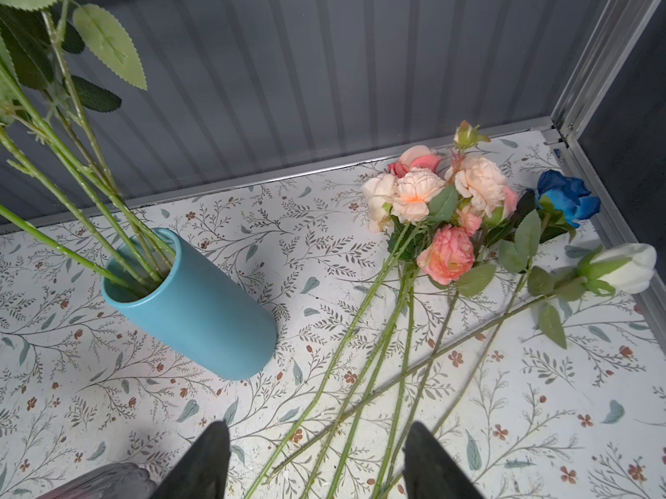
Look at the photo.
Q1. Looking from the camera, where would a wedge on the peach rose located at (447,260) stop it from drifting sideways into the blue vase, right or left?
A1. left

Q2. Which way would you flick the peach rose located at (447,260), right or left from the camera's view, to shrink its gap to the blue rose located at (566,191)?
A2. right

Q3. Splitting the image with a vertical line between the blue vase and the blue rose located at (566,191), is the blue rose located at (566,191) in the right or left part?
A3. right

